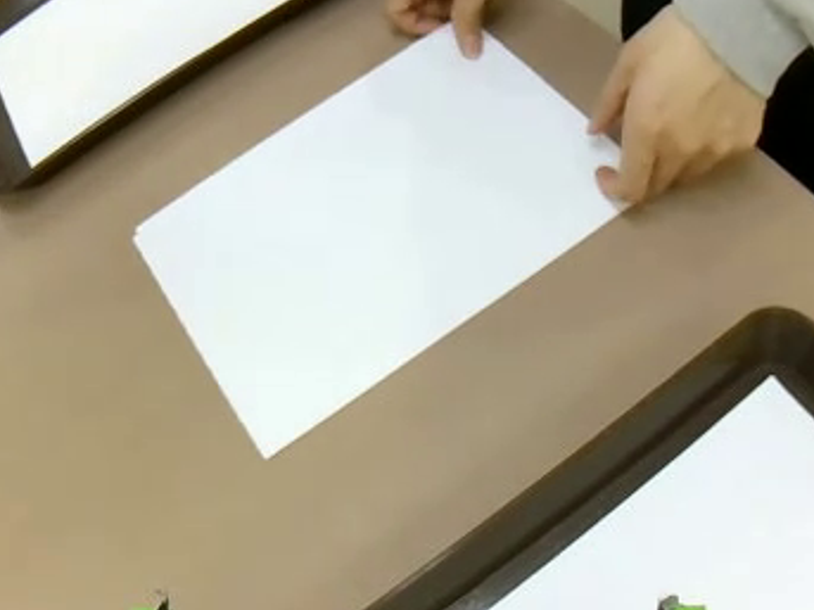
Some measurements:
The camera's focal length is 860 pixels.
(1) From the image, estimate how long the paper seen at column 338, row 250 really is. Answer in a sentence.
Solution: That's around 0.296 metres.
